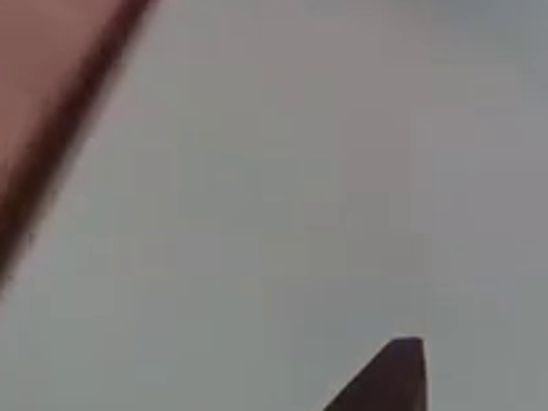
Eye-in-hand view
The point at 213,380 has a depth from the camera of 28.2cm.
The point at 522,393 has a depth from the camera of 30.0cm.
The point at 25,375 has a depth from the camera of 27.2cm.
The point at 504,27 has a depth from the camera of 47.5cm.
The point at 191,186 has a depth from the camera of 34.0cm.
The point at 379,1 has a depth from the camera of 46.3cm.
